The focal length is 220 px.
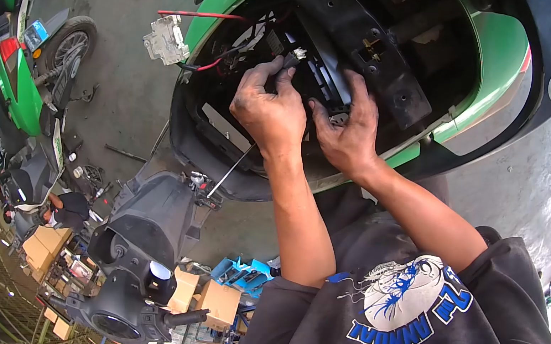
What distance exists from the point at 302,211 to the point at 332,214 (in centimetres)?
26.3

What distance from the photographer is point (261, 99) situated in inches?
9.12

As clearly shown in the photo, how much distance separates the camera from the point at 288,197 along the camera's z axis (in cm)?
27.2

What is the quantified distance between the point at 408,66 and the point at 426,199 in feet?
0.55

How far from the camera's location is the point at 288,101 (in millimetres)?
248

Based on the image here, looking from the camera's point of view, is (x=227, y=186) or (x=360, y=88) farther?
(x=227, y=186)

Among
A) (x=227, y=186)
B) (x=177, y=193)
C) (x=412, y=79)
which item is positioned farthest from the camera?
(x=177, y=193)

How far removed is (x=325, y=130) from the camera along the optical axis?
272mm

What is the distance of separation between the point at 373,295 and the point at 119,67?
163.0 cm

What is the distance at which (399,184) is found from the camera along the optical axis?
0.819 ft

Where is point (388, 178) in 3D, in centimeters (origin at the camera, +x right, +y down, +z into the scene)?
(14.4, 0.7, 25.5)

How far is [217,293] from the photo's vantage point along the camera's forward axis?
210.5cm

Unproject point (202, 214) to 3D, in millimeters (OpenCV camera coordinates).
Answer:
(-362, 206, 1043)

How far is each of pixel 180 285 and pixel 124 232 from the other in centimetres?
164.3

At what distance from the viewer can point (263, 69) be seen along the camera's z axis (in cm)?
23.6

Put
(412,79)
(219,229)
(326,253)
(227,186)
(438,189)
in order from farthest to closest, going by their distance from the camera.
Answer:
(219,229), (227,186), (438,189), (326,253), (412,79)

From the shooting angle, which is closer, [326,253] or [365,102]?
[365,102]

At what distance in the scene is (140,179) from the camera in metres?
0.93

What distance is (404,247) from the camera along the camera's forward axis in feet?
1.09

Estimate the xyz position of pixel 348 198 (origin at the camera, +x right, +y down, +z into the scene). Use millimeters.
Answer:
(187, 66, 542)

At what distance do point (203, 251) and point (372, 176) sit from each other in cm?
199.1

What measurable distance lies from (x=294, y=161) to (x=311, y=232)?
0.10m

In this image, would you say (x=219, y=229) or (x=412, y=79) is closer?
(x=412, y=79)
